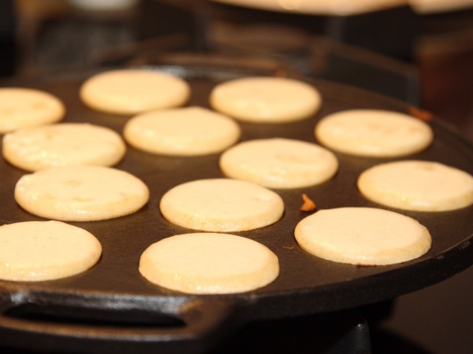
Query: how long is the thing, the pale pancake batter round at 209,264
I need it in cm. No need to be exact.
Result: 7 centimeters.
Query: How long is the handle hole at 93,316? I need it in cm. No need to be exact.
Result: About 8 centimeters.
